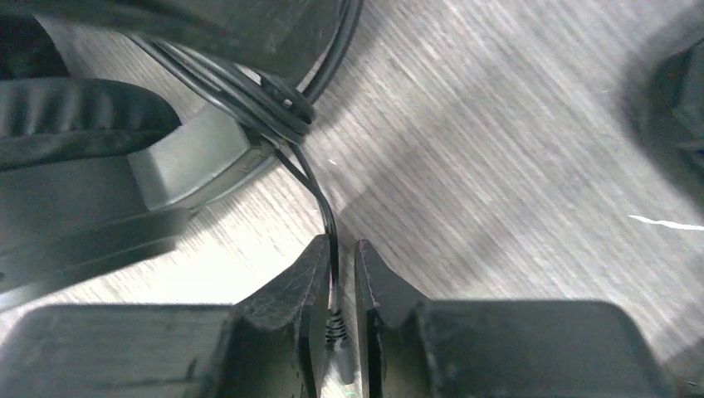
**Question:** How big is the sideways gap from the hand to the ear cup at [71, 119], and which way? (in centimeters)
**Answer:** left 6.8

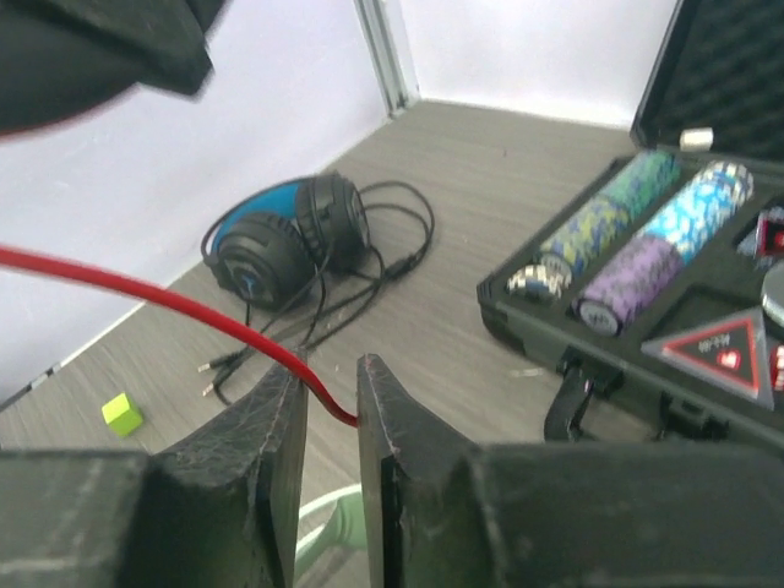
**Question:** How big is the sideways gap from the hand to the black headphones at [265, 254], and which way? (in centimeters)
**Answer:** left 6.5

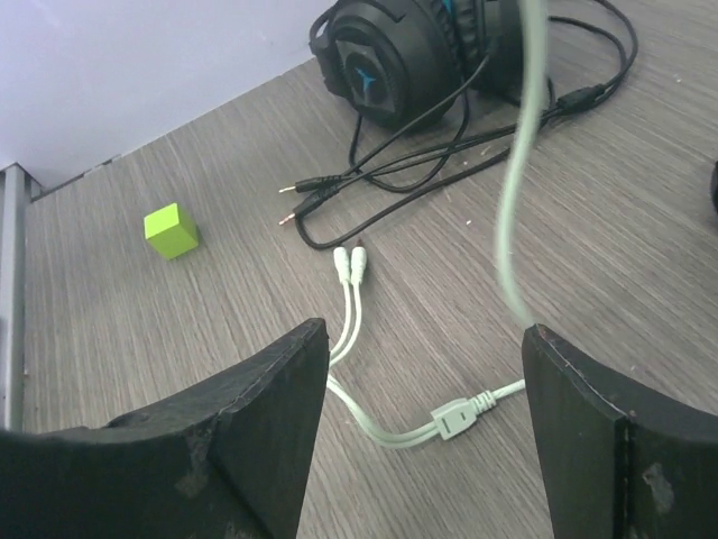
**Question:** How big is the sideways gap from the hand to the black headphones at [397, 49], and which way? (in centimeters)
**Answer:** left 1.8

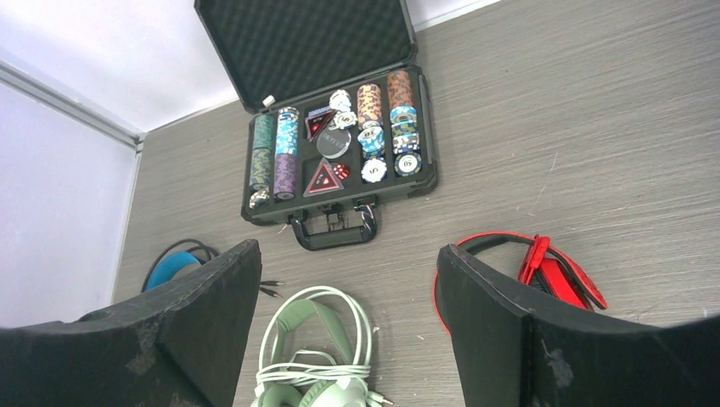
**Question:** How big is the sideways gap from the hand to the red headphones at [556, 275], and which way? (in centimeters)
**Answer:** right 21.3

